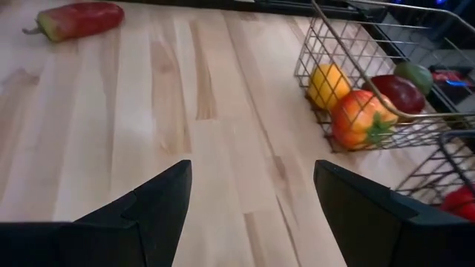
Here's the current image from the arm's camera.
<question>Would you say the end effector should go up or down, in its camera view, to point directly at the red pepper at (x=79, y=19)?
1: up
2: down</question>
<answer>1</answer>
<question>how much do we shift the wrist sideways to center the fingers on the red pepper at (x=79, y=19)
1: left 0.238 m
2: right 0.238 m</question>
<answer>1</answer>
<question>Would the gripper still be short of the red pepper at (x=79, y=19) after advancing 0.7 m in the direction it points?
1: No
2: Yes</question>
<answer>1</answer>
